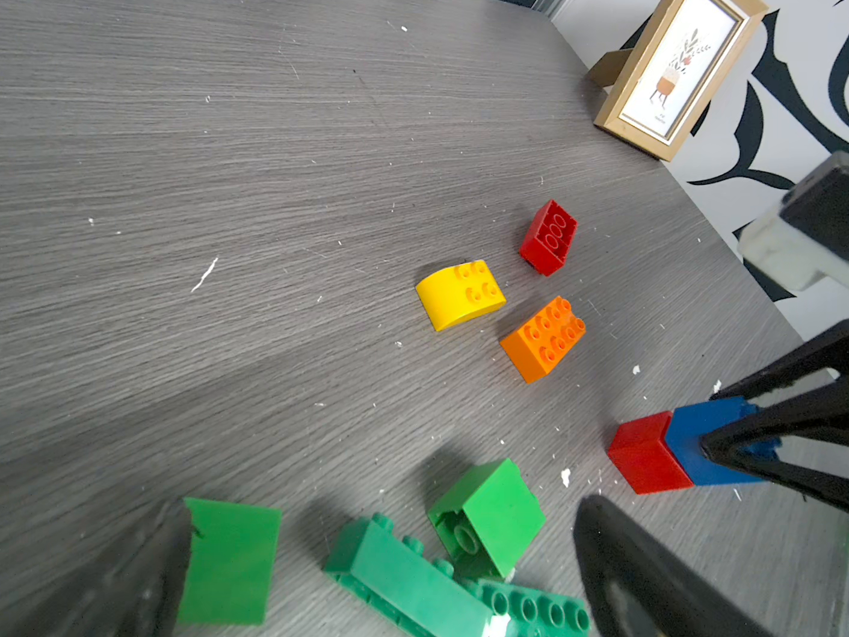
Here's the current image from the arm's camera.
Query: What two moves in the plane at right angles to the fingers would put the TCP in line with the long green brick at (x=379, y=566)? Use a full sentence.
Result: The horizontal and vertical correction to target the long green brick at (x=379, y=566) is 0.2 centimeters right and 6.8 centimeters down.
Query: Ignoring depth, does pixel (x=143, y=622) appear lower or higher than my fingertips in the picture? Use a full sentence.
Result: In the picture, pixel (x=143, y=622) appears lower than the fingertips.
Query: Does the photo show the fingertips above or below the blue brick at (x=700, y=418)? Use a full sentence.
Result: In the photo, the fingertips are below the blue brick at (x=700, y=418).
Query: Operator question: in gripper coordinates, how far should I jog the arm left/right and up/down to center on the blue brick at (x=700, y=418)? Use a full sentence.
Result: To center the blue brick at (x=700, y=418) on the tool axis, the gripper moves 19.4 centimeters right and 8.3 centimeters down.
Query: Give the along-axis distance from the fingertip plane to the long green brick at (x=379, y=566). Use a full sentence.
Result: Along the gripper's pointing direction, the long green brick at (x=379, y=566) lies ahead of the fingertips by 3.1 centimeters.
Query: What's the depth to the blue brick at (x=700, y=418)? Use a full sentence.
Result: The distance from the camera to the blue brick at (x=700, y=418) comes out to 24.1 centimeters.
